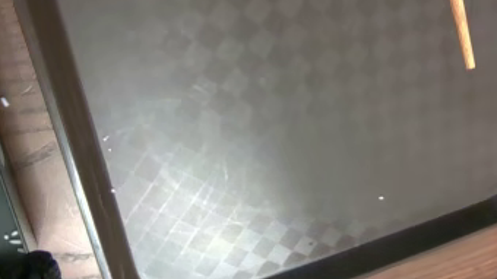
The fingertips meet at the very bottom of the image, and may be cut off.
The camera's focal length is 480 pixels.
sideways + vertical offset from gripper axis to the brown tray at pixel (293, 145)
9 millimetres right and 67 millimetres down
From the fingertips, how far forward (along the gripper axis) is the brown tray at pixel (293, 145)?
164 millimetres
